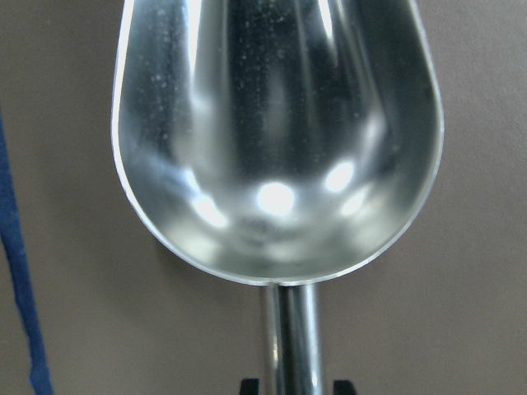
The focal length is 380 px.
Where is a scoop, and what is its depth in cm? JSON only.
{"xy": [277, 123], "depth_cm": 14.2}
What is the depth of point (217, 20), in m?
0.136
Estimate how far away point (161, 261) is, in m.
0.160
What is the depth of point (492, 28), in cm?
15.3
